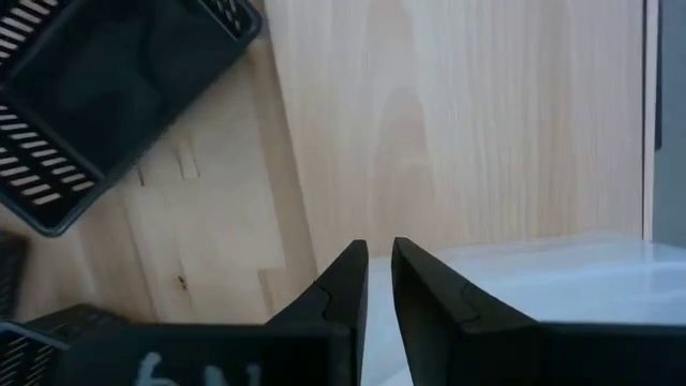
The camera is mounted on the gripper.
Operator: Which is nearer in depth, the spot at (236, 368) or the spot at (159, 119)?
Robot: The spot at (236, 368).
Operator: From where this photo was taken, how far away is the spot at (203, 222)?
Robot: 23.7 cm.
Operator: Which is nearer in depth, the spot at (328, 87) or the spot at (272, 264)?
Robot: The spot at (328, 87).
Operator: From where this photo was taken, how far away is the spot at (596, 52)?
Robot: 18.9 cm.
